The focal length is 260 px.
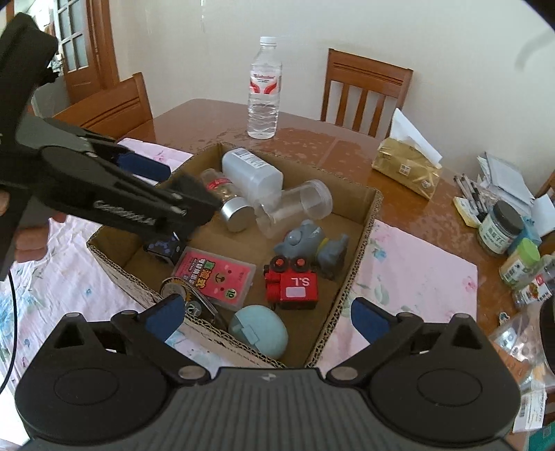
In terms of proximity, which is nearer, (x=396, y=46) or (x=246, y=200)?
(x=246, y=200)

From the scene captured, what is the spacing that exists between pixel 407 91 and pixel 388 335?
1228mm

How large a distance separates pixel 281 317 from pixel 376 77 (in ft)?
3.62

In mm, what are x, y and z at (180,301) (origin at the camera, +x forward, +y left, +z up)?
(121, 44, -32)

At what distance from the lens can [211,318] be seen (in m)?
0.24

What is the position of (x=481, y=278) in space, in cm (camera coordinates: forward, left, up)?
(30.1, -33.4, -6.4)

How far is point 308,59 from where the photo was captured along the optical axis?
3.306 feet

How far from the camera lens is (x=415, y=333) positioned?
73mm

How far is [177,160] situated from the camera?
0.45 metres

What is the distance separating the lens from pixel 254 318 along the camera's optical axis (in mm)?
228

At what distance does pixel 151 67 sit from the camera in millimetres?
1360

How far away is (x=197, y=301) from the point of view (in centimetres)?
24.7

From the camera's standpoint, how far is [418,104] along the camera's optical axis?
0.92 m

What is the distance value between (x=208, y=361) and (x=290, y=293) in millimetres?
107

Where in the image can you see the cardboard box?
[361, 239]

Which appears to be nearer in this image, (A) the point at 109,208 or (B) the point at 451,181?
(A) the point at 109,208

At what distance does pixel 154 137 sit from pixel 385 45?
1014 millimetres

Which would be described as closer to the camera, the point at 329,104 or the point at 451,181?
the point at 451,181
